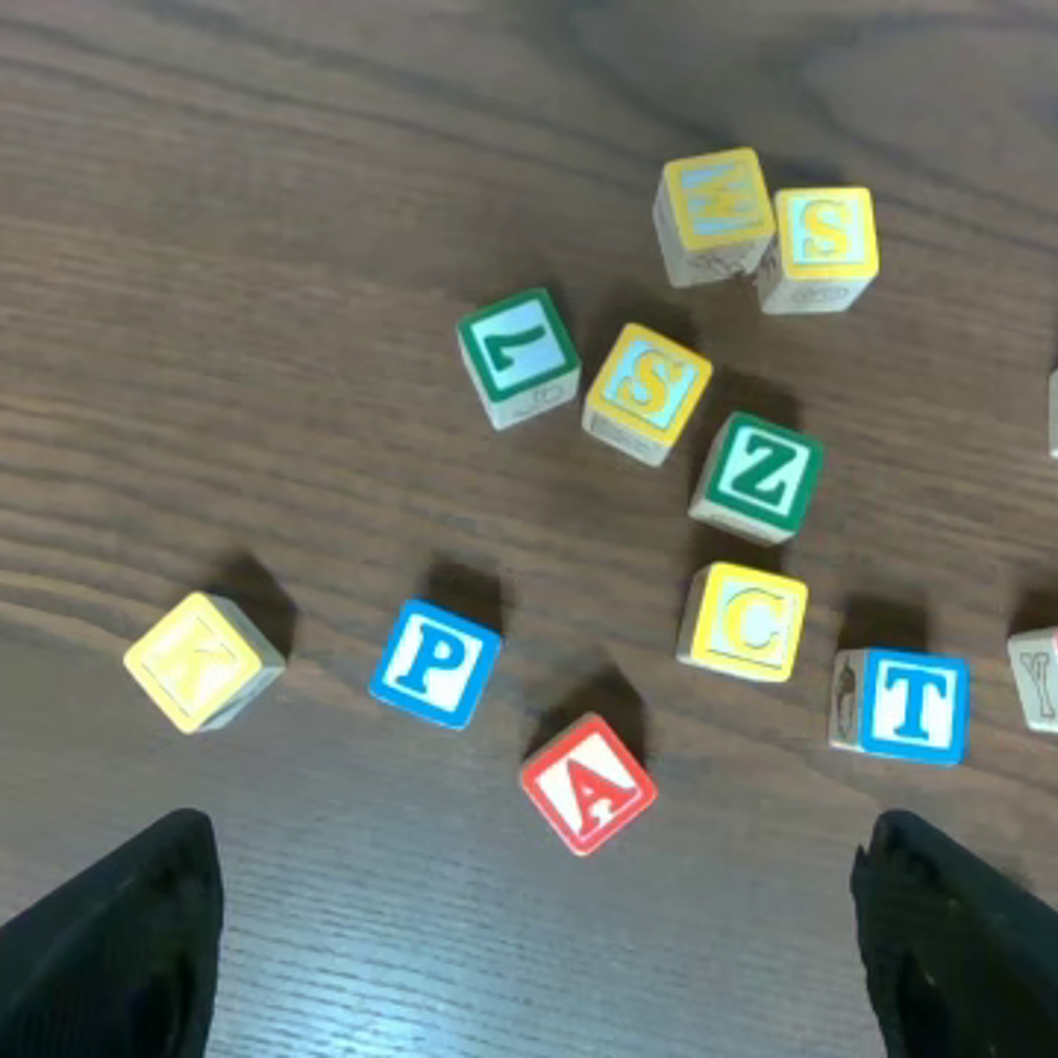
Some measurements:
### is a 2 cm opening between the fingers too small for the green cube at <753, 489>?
yes

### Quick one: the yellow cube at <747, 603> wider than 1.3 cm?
yes

